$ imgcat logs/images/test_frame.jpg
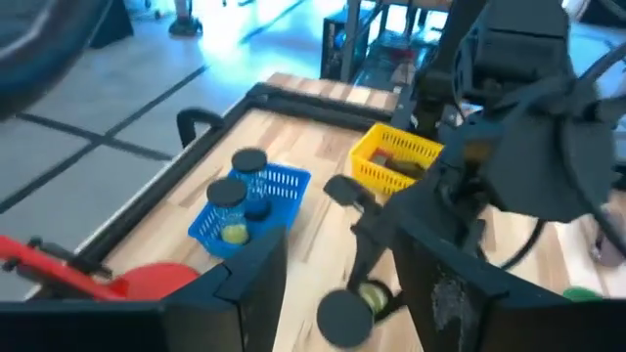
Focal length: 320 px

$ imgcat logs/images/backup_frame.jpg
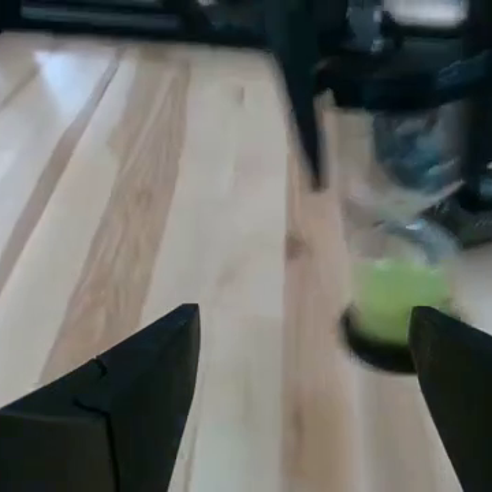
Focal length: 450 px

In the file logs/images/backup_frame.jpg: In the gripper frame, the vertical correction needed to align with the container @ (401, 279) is 0.1 centimetres up.
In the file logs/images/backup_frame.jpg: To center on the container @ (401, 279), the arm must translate right.
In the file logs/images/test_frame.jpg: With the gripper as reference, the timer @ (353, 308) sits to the right.
